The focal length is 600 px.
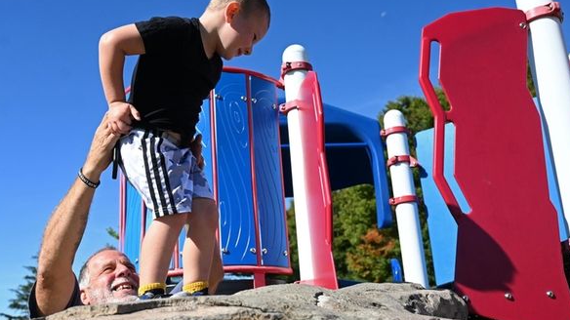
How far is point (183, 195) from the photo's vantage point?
6.89ft

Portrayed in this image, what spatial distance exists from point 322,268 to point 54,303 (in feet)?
5.13

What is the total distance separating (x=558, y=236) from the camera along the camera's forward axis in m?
2.73

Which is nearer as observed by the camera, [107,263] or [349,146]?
[107,263]

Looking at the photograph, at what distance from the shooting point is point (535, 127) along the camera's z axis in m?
2.90

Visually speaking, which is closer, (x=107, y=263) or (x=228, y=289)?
(x=107, y=263)

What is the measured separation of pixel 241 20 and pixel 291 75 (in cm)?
175

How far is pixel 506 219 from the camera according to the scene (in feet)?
8.94

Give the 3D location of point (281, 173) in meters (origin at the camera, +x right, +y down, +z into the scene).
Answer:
(-0.03, 0.11, 5.08)

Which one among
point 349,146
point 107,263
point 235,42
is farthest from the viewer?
point 349,146

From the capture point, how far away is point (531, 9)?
3.06 metres

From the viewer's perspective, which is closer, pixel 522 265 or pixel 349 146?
pixel 522 265

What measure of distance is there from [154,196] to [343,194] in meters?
19.4

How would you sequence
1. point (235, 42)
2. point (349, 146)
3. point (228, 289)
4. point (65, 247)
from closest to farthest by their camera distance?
point (65, 247) < point (235, 42) < point (228, 289) < point (349, 146)

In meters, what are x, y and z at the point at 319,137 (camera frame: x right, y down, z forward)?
(0.20, -0.13, 3.41)

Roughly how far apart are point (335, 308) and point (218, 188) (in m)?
3.20

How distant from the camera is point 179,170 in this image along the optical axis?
214 cm

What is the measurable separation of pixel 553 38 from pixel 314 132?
1.38m

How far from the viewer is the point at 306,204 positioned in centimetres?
359

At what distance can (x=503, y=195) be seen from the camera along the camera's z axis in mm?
2772

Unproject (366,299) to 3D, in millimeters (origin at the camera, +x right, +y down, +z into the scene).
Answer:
(228, 389, 1688)

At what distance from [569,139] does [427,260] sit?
54.3 feet

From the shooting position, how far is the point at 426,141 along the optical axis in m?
6.99
